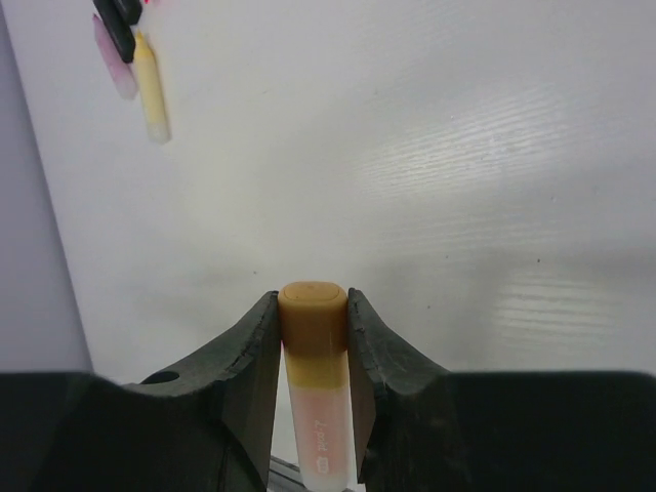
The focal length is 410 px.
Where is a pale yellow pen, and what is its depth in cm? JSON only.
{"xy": [147, 71], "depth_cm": 37.6}
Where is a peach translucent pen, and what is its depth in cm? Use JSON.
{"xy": [311, 306], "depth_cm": 13.1}
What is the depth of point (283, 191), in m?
0.299
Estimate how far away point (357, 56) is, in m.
0.237
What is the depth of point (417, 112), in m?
0.220
